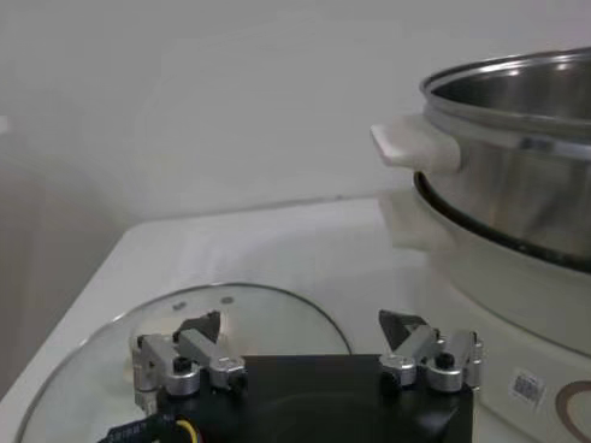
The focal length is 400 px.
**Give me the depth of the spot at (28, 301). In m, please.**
0.735 metres

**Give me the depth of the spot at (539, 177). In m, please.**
0.200 metres

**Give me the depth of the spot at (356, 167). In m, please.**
0.650 metres

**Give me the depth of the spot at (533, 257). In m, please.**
0.212 metres

